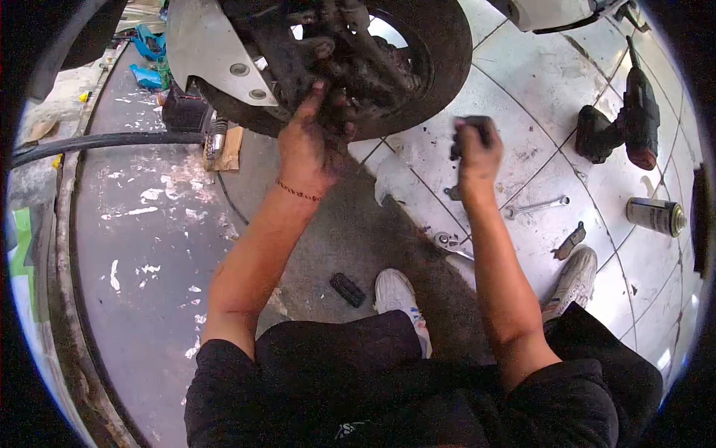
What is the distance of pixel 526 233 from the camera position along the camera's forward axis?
404mm

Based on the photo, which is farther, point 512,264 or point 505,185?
point 505,185

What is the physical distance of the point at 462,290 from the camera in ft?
1.598

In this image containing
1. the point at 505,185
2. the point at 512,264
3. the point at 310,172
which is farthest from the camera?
the point at 505,185

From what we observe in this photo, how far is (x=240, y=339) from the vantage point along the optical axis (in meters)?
0.214

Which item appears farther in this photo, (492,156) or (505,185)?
(505,185)

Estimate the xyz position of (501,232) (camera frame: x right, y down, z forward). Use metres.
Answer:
(0.193, 0.015, 0.269)

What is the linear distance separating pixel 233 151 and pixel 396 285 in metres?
0.774

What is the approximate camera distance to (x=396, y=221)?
1.781 feet

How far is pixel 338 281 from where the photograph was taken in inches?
25.47

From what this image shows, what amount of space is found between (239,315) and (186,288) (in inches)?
20.40

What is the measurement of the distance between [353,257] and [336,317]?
0.210 m

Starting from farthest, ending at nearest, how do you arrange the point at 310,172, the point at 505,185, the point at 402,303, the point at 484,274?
the point at 402,303 > the point at 505,185 > the point at 484,274 > the point at 310,172

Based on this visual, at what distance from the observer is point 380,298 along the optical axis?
0.547 metres

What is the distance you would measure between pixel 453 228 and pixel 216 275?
1.506 ft

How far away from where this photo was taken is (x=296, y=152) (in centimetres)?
22.4

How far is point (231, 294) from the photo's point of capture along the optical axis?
0.811 feet

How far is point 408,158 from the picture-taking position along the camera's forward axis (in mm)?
508

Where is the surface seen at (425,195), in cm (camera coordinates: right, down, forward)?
(15.0, -5.9, 50.2)

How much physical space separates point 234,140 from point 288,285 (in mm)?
598

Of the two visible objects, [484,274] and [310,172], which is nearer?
[310,172]

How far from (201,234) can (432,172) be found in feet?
2.655

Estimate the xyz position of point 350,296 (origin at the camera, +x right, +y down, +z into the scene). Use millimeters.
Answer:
(-25, 212, 628)
